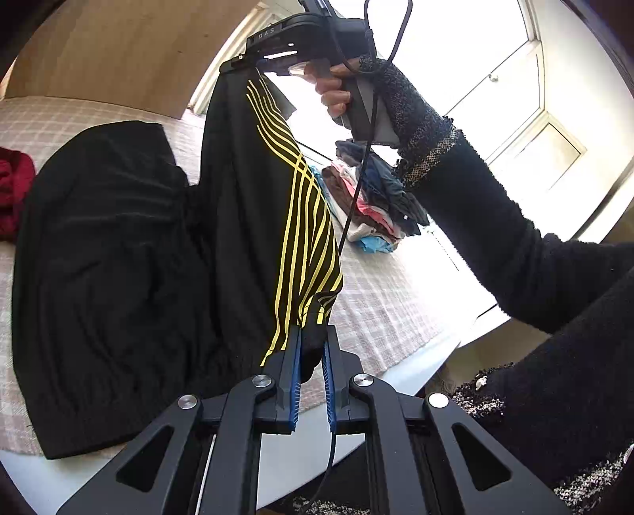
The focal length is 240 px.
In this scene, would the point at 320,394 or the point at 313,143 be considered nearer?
the point at 320,394

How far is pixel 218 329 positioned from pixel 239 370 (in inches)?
1.55

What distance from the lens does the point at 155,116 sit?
31.8 cm

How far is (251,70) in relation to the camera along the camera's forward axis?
0.146 meters

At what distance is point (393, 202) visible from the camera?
0.509 meters

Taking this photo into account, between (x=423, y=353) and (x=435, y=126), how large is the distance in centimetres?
44.4

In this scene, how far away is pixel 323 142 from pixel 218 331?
31.99 inches

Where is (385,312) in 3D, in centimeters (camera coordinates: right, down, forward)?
(13.5, 8.4, 44.1)

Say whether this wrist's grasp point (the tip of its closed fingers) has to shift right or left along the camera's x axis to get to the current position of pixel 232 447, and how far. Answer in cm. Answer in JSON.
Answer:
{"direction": "left", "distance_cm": 2.0}

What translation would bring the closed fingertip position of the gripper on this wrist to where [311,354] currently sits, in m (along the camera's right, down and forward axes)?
(-0.001, 0.004, -0.026)

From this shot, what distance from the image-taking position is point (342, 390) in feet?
0.244

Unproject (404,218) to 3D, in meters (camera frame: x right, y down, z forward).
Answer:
(0.220, -0.120, 0.553)

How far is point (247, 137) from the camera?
15.4cm

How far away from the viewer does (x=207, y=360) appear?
0.173m

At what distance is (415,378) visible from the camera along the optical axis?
37.7 centimetres

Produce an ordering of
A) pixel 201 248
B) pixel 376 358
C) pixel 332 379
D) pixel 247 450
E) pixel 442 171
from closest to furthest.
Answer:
pixel 247 450
pixel 332 379
pixel 442 171
pixel 201 248
pixel 376 358

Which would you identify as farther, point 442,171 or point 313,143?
point 313,143

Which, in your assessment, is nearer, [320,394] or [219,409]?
[219,409]

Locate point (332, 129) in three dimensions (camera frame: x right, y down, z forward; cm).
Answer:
(6.8, -50.8, 78.9)

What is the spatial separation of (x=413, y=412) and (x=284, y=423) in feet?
0.130

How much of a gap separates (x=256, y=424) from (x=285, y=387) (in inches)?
0.67

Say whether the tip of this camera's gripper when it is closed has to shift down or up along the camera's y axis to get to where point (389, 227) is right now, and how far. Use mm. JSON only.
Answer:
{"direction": "up", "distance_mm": 129}

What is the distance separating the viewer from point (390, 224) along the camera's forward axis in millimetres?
539

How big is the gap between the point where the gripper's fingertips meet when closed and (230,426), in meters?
0.081

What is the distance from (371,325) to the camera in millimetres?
390

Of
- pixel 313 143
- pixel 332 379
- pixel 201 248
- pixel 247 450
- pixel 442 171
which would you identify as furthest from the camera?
pixel 313 143

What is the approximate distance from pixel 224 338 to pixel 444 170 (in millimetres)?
215
